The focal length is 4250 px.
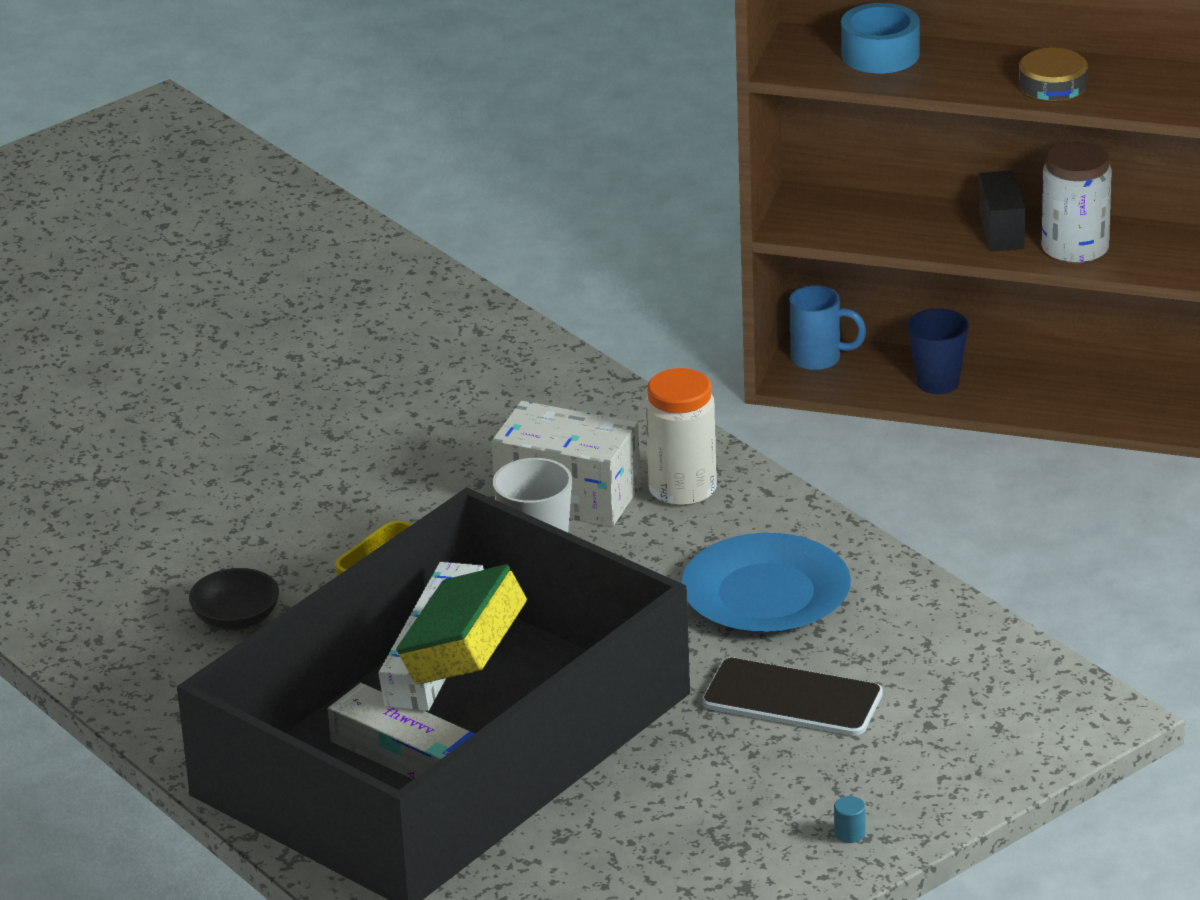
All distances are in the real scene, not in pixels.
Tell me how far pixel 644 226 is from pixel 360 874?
251.4cm

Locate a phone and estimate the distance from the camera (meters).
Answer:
[792,696], 3.815 meters

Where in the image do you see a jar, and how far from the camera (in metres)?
(680,437), 4.035 metres

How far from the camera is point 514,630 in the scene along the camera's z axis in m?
3.924

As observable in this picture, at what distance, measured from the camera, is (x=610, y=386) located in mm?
4267

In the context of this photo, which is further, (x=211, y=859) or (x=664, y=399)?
(x=211, y=859)

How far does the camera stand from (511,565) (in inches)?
153.92

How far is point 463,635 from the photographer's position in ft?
12.062

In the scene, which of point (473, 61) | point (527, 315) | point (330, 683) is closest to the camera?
point (330, 683)

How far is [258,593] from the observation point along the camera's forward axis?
3978 mm

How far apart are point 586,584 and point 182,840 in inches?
47.81

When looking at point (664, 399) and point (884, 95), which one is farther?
point (884, 95)

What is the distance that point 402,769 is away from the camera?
374.7 cm

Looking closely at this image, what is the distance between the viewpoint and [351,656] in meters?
3.848

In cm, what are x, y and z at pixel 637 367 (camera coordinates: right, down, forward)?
(5.0, -11.1, 572.3)

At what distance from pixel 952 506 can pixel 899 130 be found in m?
0.504

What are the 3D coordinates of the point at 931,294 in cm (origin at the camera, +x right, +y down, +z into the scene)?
(44.1, -20.7, 566.0)

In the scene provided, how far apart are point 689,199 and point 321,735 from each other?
2.395 meters

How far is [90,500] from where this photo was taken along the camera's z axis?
4134mm
